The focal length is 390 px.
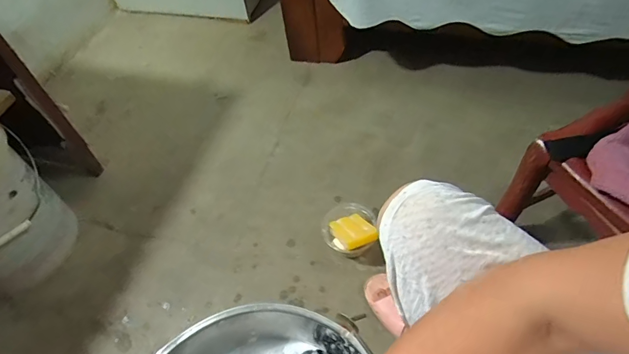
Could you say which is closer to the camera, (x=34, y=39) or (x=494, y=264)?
(x=494, y=264)

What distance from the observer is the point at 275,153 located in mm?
1027

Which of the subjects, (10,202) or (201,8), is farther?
(201,8)

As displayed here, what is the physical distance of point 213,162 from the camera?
1.06m

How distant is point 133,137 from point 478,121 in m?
0.96

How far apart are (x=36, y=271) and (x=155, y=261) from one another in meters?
0.23

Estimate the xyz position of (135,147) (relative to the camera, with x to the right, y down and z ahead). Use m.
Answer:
(-0.491, -0.082, 1.067)

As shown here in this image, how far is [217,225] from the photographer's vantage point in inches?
35.77

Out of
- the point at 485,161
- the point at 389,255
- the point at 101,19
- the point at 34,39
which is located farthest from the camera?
the point at 101,19

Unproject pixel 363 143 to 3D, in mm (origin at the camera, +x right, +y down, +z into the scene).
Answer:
(132, -91, 1052)

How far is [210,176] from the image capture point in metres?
1.03

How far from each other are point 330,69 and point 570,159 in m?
0.81

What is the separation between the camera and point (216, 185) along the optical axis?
1.00 meters

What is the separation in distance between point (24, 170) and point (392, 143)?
2.771 ft

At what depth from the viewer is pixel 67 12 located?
48.76 inches

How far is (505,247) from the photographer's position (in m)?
0.37

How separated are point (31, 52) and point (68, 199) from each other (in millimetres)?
534

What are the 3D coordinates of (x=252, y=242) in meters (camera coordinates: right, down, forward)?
(-0.142, 0.150, 0.888)

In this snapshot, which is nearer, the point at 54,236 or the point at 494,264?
the point at 494,264

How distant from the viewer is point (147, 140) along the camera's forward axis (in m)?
1.08

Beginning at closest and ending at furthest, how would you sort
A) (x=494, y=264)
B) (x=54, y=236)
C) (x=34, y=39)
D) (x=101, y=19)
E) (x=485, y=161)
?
(x=494, y=264) → (x=54, y=236) → (x=485, y=161) → (x=34, y=39) → (x=101, y=19)

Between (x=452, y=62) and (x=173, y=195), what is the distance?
0.90 meters

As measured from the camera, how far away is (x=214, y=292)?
0.82m
